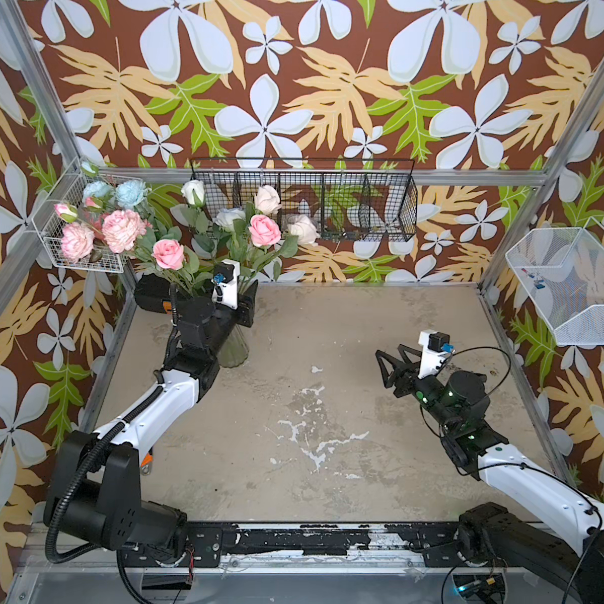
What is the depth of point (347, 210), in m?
1.041
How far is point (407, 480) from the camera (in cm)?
84.5
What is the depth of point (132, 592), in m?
0.694
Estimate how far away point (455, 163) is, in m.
0.945
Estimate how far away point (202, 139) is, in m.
0.894
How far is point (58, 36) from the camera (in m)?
0.737
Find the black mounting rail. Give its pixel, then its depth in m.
(196, 544), 0.754 m
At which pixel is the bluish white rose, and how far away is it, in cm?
(225, 217), 81.4 cm
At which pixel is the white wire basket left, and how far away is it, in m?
(88, 222), 0.632 m
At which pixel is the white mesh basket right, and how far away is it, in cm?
(586, 291), 83.4 cm
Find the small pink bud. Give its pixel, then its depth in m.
(66, 212), 0.583 m
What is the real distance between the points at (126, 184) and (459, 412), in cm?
76.0
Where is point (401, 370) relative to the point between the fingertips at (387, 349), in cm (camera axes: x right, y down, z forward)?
0.1, 3.4, -9.3
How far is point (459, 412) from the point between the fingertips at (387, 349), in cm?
20.9
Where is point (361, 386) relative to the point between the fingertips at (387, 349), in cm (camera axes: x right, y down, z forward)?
-2.2, 11.5, 18.8
